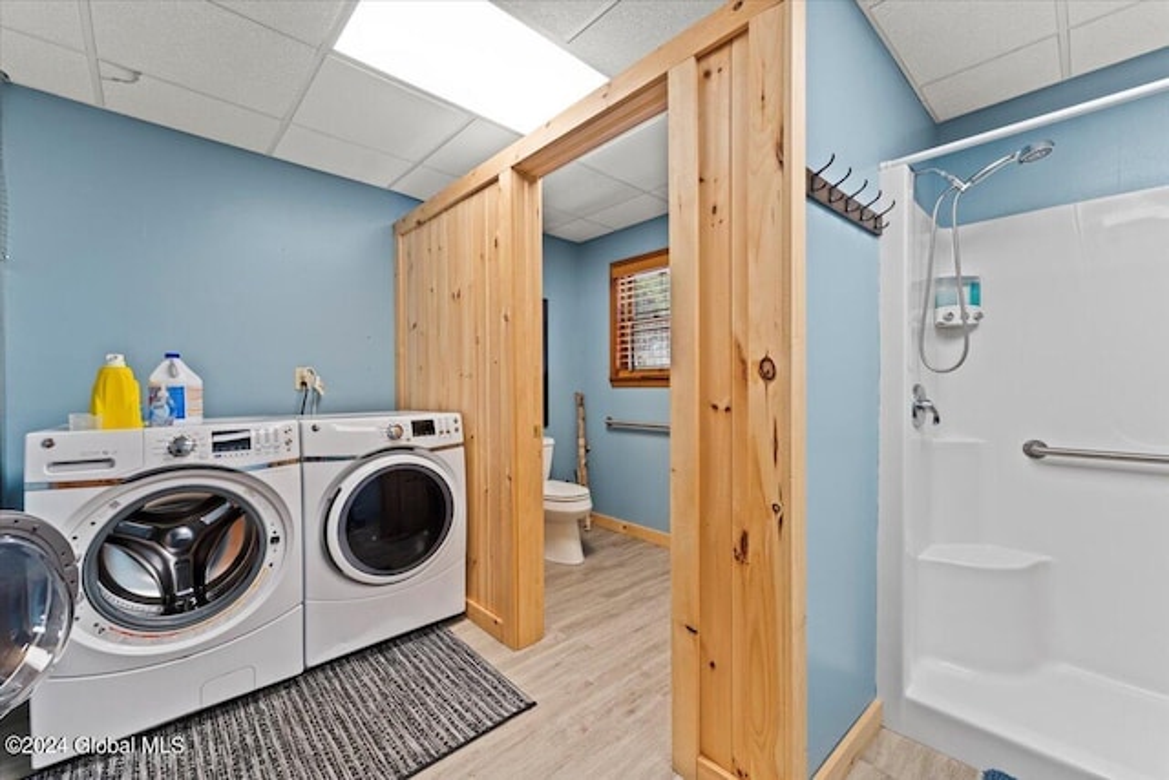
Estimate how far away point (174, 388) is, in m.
1.852
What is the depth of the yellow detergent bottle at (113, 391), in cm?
160.8
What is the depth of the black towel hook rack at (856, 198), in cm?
133.1
